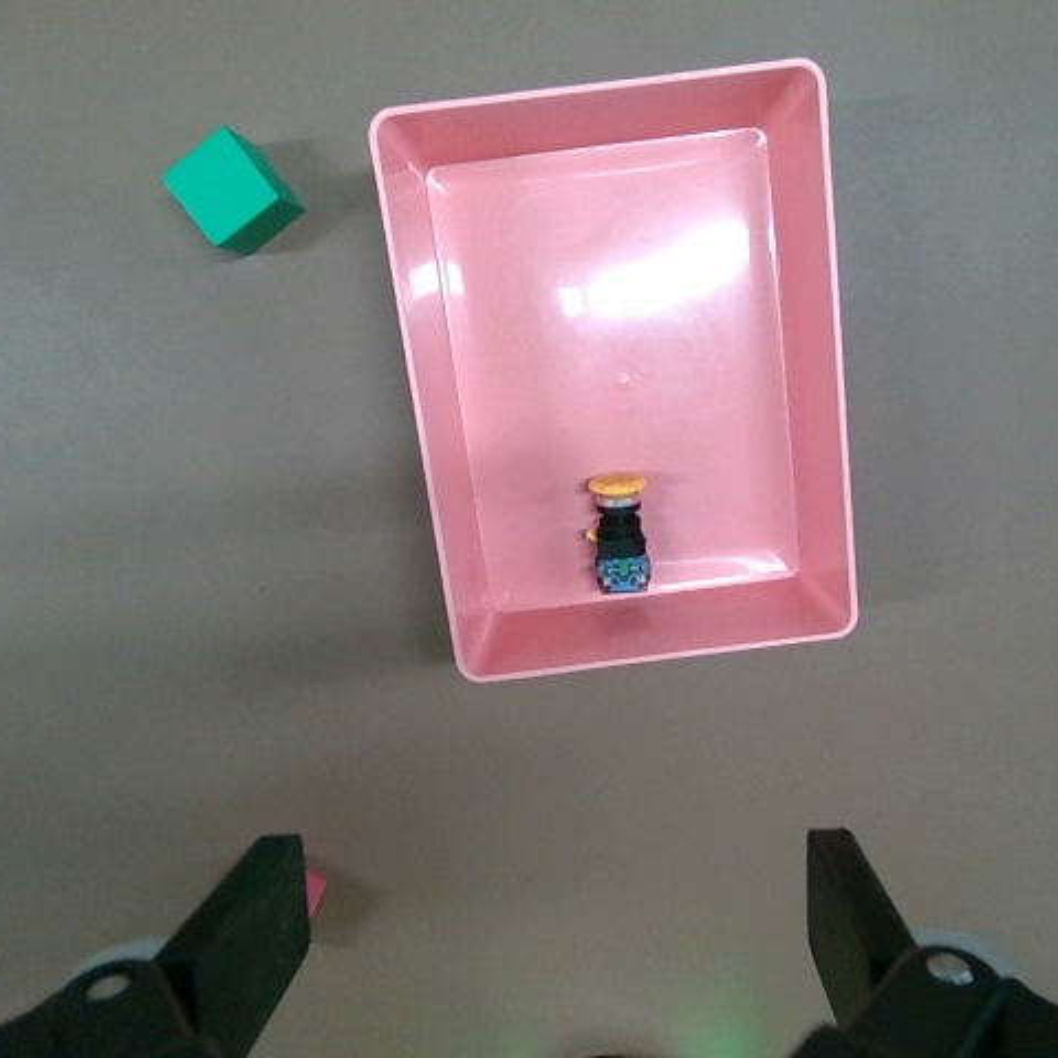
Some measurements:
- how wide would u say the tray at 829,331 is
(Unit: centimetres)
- approx. 24.5 cm
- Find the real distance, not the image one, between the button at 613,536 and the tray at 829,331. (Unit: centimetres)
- approx. 18.8 cm
